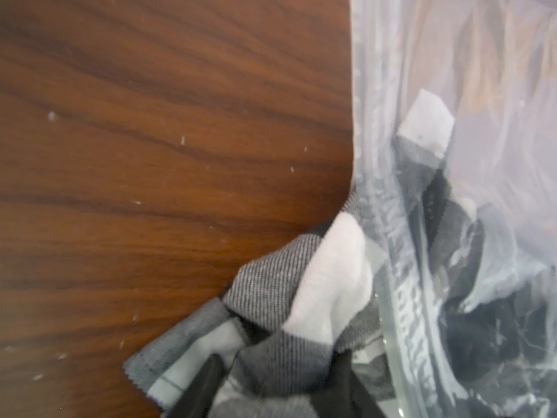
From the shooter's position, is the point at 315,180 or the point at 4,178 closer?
the point at 4,178

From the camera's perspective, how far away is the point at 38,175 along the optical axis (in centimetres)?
6.3

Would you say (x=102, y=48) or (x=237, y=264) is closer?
(x=102, y=48)

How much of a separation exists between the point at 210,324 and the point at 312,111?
0.09m

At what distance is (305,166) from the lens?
10.3 cm

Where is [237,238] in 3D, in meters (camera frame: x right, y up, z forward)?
(-0.017, -0.011, 0.093)

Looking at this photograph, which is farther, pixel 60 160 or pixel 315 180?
pixel 315 180

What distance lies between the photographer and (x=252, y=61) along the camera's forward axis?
8.6 centimetres

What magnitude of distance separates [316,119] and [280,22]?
0.118ft

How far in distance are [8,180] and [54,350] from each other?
4.9 centimetres

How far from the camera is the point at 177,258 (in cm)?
8.3

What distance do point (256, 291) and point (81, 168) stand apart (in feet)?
0.22

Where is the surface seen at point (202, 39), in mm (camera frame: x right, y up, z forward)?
(-25, 52, 78)

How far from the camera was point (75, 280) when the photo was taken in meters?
0.07

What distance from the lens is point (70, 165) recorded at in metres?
0.07

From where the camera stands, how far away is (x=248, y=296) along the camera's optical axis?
0.276ft

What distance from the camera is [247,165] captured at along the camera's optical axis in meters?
0.09

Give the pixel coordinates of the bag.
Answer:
(480, 145)
